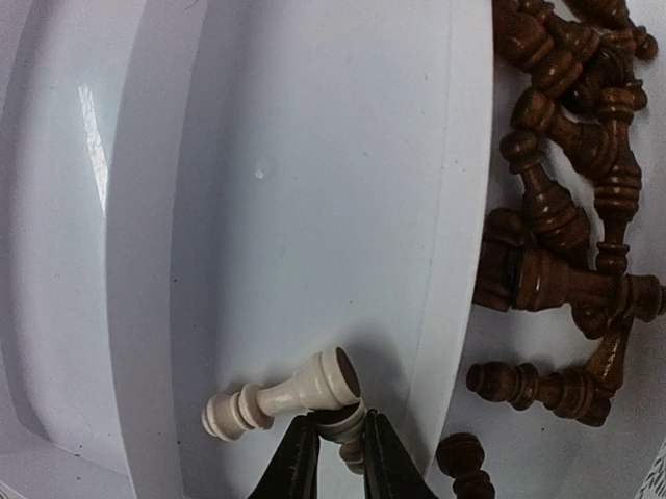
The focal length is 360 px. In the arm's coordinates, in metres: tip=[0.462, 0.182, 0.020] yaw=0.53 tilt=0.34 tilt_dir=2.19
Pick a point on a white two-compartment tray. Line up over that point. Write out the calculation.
White two-compartment tray: at (244, 182)
Going straight down, the gripper lands at: (340, 411)
Gap right in the picture ≈ -0.026 m
Gap up in the picture ≈ 0.071 m
Picture right, in the arm's axes = (cos(yaw), sin(yaw)) = (cos(0.53), sin(0.53)) = (0.863, 0.506)
Picture up, in the arm's axes = (-sin(yaw), cos(yaw)) = (-0.506, 0.863)
Move = gap right × picture right + gap up × picture up = -0.026 × (0.863, 0.506) + 0.071 × (-0.506, 0.863) = (-0.058, 0.048) m
Target = tip + move = (0.462, 0.182) + (-0.058, 0.048) = (0.404, 0.230) m
Distance to move = √((-0.058)² + 0.048²) = 0.075 m
Lined up to begin with (within 0.02 m)? 0.075 ≥ 0.02, so no
